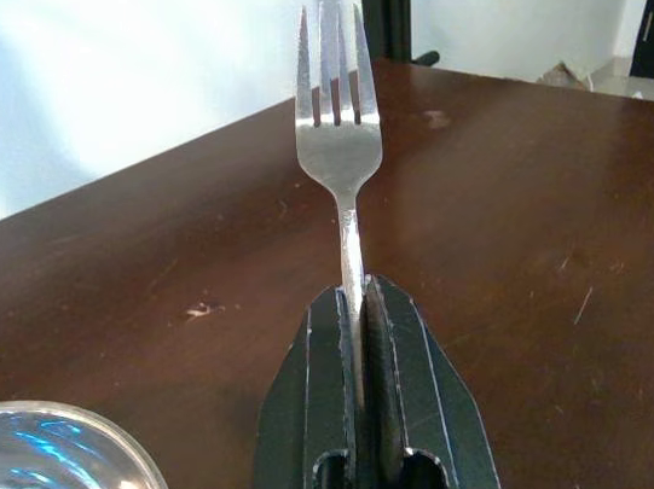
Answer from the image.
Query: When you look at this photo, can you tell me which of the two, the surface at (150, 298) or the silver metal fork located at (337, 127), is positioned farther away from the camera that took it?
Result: surface at (150, 298)
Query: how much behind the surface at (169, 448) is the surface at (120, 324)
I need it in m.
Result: 0.089
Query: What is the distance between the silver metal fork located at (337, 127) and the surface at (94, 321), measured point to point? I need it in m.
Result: 0.272
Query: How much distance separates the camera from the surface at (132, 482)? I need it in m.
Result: 0.190
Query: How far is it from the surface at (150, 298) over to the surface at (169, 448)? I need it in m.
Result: 0.132
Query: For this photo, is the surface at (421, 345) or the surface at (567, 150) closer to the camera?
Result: surface at (421, 345)
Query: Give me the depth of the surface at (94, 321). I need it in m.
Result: 0.335
